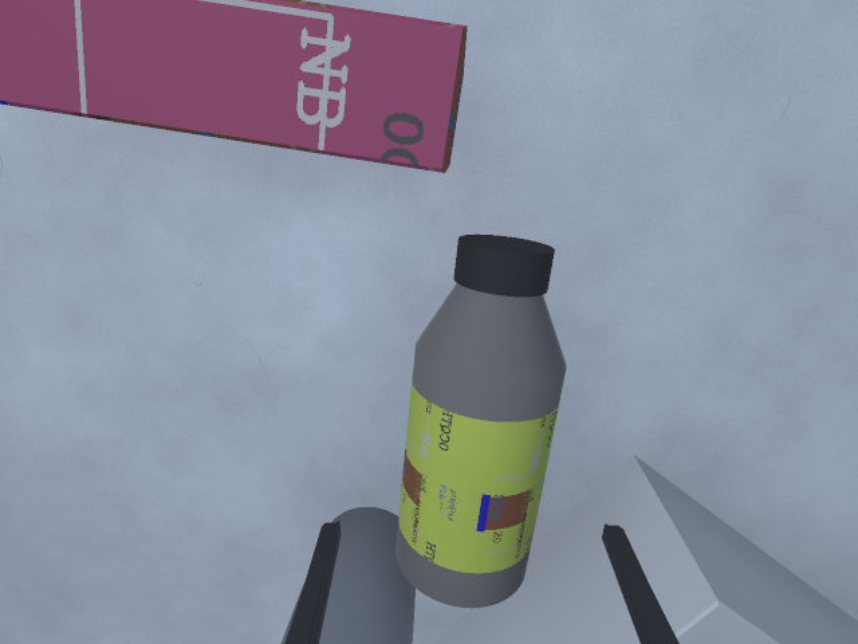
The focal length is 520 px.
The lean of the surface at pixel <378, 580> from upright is 2 deg.
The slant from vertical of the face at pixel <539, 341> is 42 deg.
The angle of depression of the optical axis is 72 deg.
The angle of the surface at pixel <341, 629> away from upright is 0 deg.
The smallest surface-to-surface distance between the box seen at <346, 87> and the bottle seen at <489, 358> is 21 millimeters.
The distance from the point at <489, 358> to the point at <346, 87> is 81 millimeters.
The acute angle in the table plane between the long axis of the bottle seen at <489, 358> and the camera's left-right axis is 84 deg.
